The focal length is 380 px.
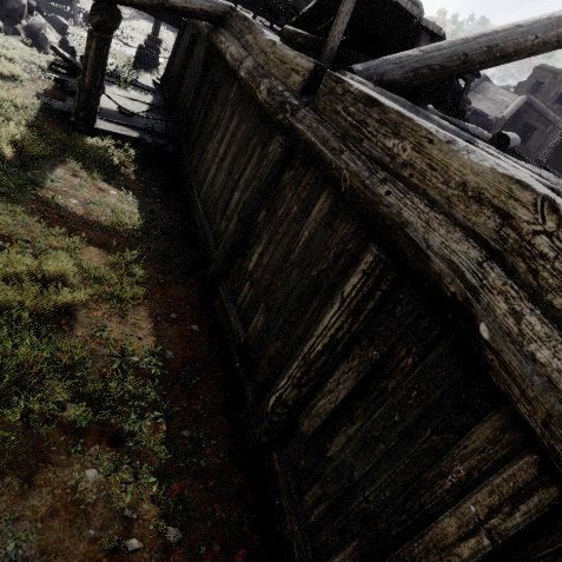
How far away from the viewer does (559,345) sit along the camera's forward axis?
69.5 inches

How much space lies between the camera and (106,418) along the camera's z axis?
348cm

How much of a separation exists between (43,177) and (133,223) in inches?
62.2

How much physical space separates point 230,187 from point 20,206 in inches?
115

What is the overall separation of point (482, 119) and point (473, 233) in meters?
20.5

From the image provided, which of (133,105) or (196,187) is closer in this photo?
(196,187)

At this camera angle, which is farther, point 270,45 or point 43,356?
point 270,45

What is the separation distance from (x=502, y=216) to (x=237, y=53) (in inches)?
229

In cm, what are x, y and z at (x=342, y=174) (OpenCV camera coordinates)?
(54, -94, 332)

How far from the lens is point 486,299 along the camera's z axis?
2.07 metres

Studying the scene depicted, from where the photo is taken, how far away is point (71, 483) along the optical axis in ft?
9.57

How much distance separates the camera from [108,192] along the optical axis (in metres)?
6.65

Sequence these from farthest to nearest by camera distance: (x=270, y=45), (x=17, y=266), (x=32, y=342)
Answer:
(x=270, y=45) > (x=17, y=266) > (x=32, y=342)

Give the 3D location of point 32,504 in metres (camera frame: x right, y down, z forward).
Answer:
(-1.78, 1.60, 2.68)

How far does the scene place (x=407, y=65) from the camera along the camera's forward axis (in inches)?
172

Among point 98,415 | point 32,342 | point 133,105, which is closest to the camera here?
point 98,415

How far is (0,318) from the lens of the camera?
3448 mm

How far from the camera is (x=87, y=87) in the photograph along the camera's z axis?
24.4ft

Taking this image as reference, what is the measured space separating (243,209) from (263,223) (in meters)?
0.45

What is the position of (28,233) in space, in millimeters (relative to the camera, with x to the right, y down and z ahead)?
(-3233, -607, 4765)

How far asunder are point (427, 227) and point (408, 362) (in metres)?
0.90

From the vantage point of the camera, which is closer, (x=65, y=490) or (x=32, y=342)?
(x=65, y=490)

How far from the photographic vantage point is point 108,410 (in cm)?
336
